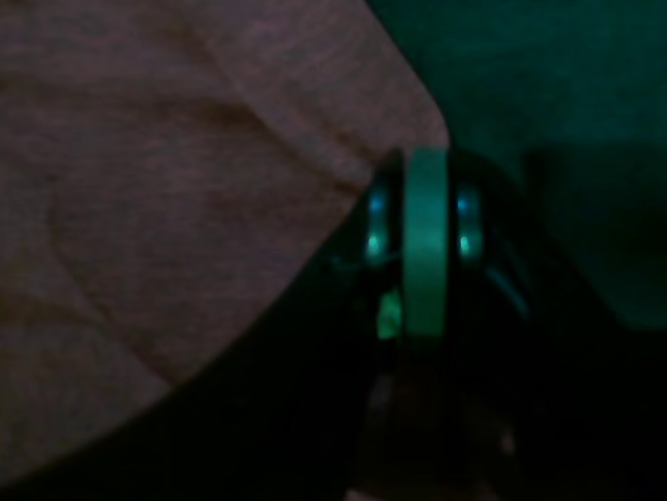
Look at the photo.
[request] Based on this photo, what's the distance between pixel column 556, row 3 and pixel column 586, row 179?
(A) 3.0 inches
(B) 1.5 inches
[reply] B
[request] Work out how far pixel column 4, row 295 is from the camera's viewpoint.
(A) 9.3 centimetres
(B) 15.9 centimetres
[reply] B
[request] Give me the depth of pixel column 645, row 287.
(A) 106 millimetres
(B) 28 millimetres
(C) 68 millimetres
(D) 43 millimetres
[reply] A
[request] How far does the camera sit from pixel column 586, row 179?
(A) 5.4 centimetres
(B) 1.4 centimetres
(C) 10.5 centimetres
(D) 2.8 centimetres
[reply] C
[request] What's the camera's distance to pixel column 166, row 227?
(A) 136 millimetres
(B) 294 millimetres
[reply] A
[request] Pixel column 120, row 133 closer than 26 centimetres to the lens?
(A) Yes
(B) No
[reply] A
